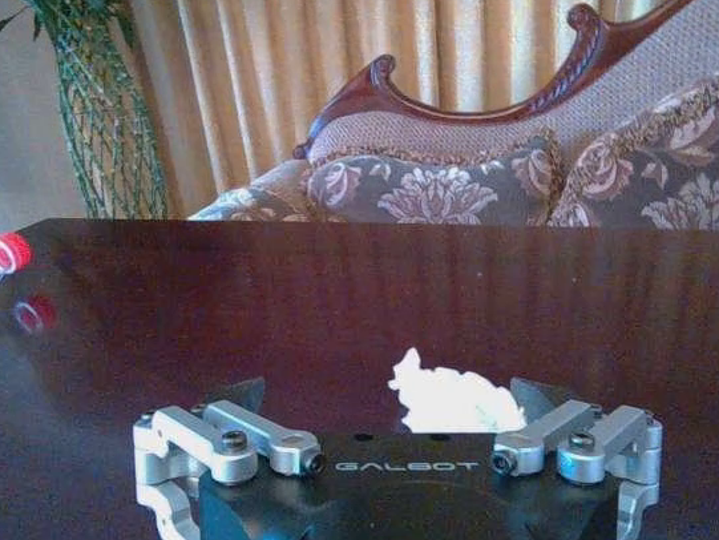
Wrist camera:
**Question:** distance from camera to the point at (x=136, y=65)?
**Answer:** Its depth is about 2.41 metres.

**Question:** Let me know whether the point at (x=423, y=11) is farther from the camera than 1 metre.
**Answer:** yes

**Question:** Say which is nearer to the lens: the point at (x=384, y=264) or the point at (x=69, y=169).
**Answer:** It looks like the point at (x=384, y=264) is nearer.

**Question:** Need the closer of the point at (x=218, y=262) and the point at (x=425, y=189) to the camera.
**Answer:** It's the point at (x=218, y=262).

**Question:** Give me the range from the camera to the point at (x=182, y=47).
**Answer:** Approximately 2.33 metres.

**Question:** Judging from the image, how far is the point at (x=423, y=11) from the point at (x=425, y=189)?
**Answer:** 0.93 metres or so.

